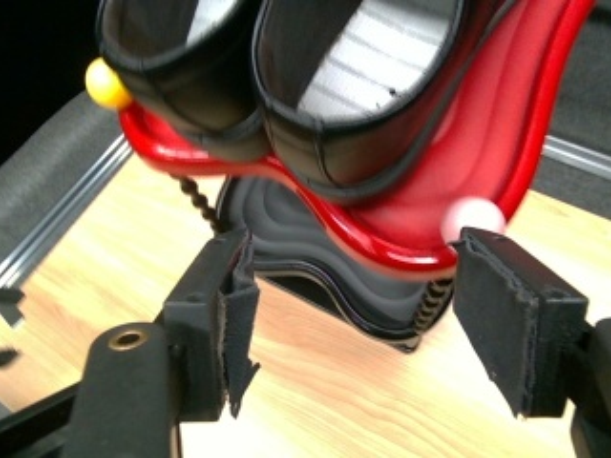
Operator: the depth at the spot at pixel (163, 203)? A rough figure will do. Use a full sentence.
Robot: The scene depth at the spot at pixel (163, 203) is 25 inches.
Operator: Report the depth value at the spot at pixel (195, 313). A rough figure will do. Use a full sentence.
Robot: Along the camera's viewing axis, the spot at pixel (195, 313) is 3 inches out.
Operator: how far is it the spot at pixel (195, 313) to the spot at pixel (104, 205)
A rough figure will do. Use a full sentence.
Robot: Measured point to point, the spot at pixel (195, 313) and the spot at pixel (104, 205) are 26 inches apart.
Operator: From this vantage point, how far off is the spot at pixel (472, 403)? A rough figure will do. Use a full sentence.
Robot: In camera coordinates, the spot at pixel (472, 403) has a depth of 18 inches.
Operator: What's the camera's distance to the spot at pixel (338, 340)? A rough figure will do. Use a full sentence.
Robot: The range from the camera to the spot at pixel (338, 340) is 20 inches.
